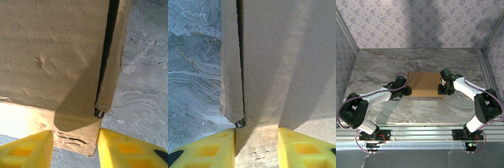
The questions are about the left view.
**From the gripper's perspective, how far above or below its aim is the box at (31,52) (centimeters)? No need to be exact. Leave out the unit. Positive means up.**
6

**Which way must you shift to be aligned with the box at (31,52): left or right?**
left

